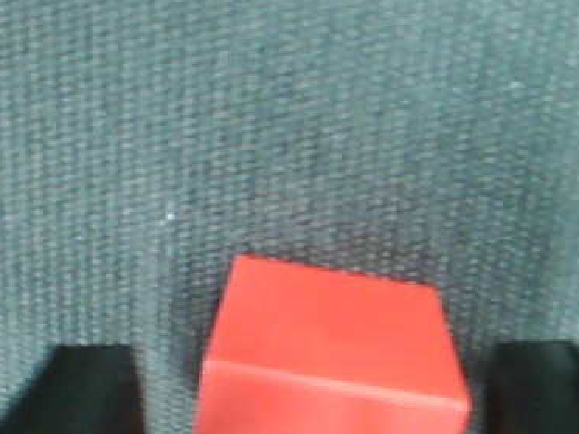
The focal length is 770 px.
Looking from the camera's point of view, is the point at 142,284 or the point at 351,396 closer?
the point at 351,396

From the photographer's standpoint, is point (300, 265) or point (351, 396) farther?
point (300, 265)

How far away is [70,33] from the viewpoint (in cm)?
10.1

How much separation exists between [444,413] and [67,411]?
4.5 cm

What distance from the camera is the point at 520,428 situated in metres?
0.096

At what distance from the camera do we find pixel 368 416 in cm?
9.1

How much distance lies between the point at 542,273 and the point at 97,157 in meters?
0.065

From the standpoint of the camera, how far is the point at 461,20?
0.335 ft

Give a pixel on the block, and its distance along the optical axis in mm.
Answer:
(329, 427), 92 mm

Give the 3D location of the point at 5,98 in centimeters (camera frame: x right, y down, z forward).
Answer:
(-3.8, -1.6, 10.4)

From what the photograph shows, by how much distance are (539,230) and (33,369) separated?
78 millimetres

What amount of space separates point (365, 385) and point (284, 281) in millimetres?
23

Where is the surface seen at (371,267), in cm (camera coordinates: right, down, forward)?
(1.2, 0.7, 11.2)

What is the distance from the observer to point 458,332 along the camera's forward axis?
0.116 meters

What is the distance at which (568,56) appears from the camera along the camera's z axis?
10.3 cm

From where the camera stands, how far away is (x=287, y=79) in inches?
4.09

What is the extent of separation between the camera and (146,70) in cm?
10.3
